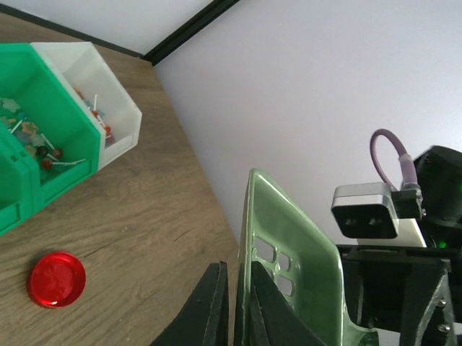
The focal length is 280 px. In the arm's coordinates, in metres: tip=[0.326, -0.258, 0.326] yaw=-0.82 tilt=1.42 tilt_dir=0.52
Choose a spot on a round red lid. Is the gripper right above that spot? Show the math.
Round red lid: pixel (56, 279)
Going straight down, the gripper lands: left of the picture
Gap right in the picture: about 0.066 m
Gap up in the picture: about 0.127 m
Picture right, in the arm's axes = (cos(yaw), sin(yaw)) = (cos(-0.82), sin(-0.82)) = (0.682, -0.731)
Picture up, in the arm's axes = (-sin(yaw), cos(yaw)) = (0.731, 0.682)
Move = gap right * picture right + gap up * picture up = 0.066 * (0.682, -0.731) + 0.127 * (0.731, 0.682) = (0.138, 0.038) m
Target = tip + move = (0.326, -0.258) + (0.138, 0.038) = (0.464, -0.220) m
Length of the move = sqrt(0.138^2 + 0.038^2) = 0.143 m
Lined up (within 0.02 m)? 0.143 >= 0.02, so no
